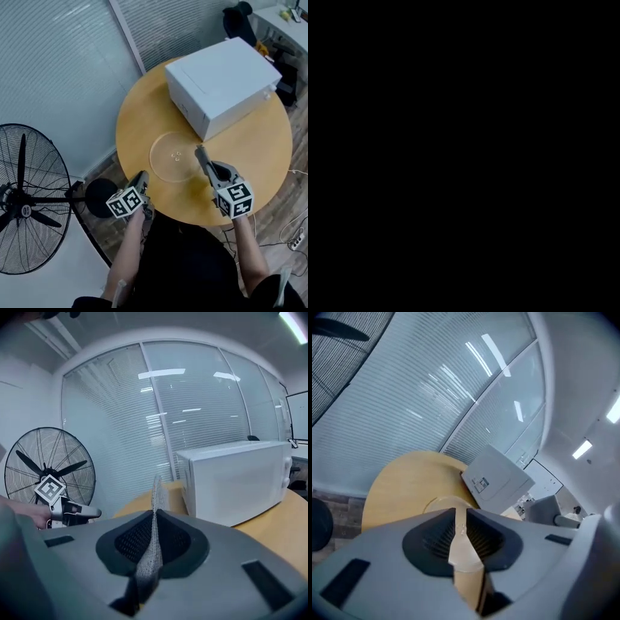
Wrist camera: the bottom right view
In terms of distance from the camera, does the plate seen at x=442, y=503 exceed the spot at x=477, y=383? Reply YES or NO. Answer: NO
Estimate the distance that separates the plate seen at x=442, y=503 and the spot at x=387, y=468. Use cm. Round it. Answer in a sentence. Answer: The segment joining the plate seen at x=442, y=503 and the spot at x=387, y=468 has a length of 21 centimetres.
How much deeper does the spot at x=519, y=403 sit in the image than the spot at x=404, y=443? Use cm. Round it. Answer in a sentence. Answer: The spot at x=519, y=403 is more remote from the camera than the spot at x=404, y=443 by 33 centimetres.
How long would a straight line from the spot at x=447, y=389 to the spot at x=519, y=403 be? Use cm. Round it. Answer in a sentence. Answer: The direct distance between the spot at x=447, y=389 and the spot at x=519, y=403 works out to 88 centimetres.
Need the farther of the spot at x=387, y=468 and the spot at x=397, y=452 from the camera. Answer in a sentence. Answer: From the camera's viewpoint, the farther of the spot at x=387, y=468 and the spot at x=397, y=452 is the spot at x=397, y=452.
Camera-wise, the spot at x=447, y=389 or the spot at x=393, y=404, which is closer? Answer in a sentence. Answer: For the spot at x=447, y=389 versus the spot at x=393, y=404, closer to the camera is the spot at x=393, y=404.
